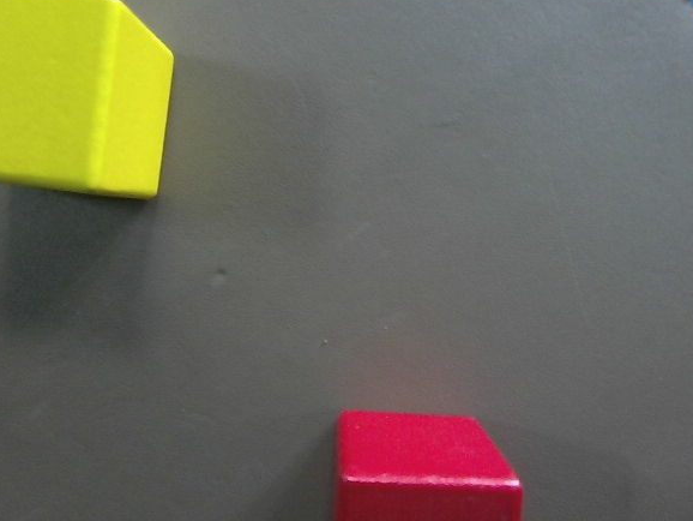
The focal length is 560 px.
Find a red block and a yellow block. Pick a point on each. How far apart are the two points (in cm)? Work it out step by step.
Red block: at (427, 467), depth ≈ 15.3 cm
Yellow block: at (65, 89), depth ≈ 13.9 cm
Offset in the image plane ≈ 13.6 cm
Depth offset = 15.3 - 13.9 = 1.4 cm
Total distance = sqrt(offset in the image plane^2 + depth offset^2) = sqrt(13.6^2 + 1.4^2) = 13.7 cm
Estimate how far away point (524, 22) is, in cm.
19.6
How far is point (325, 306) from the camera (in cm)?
19.4
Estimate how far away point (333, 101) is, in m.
0.192
